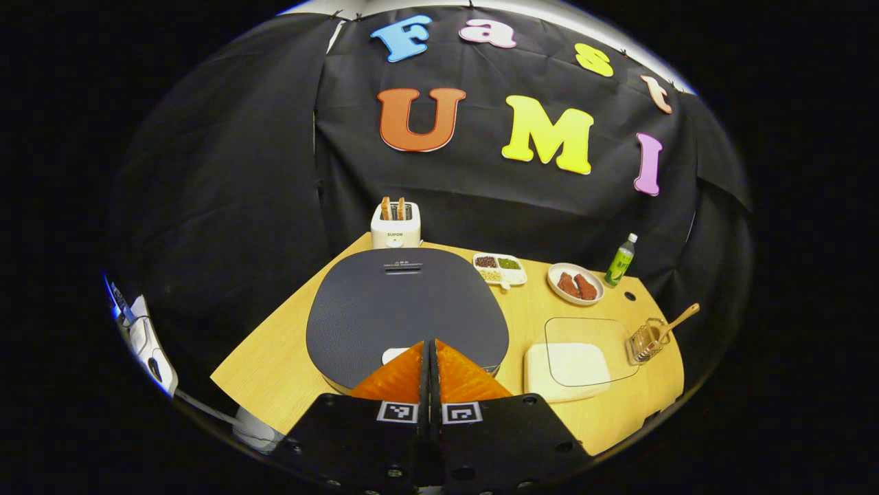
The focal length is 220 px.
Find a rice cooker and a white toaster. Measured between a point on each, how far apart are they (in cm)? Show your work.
Rice cooker: at (405, 309), depth ≈ 19.9 cm
White toaster: at (394, 225), depth ≈ 49.0 cm
Offset in the image plane ≈ 14.8 cm
Depth offset = 49.0 - 19.9 = 29.1 cm
Straight-line distance = √(offset in the image plane² + depth offset²) = √(14.8² + 29.1²) = 32.6 cm
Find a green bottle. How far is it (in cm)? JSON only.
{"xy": [621, 259], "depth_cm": 50.4}
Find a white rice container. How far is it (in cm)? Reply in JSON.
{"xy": [564, 371], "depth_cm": 28.2}
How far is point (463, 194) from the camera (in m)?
0.737
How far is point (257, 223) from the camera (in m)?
0.572
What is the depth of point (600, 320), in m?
0.424
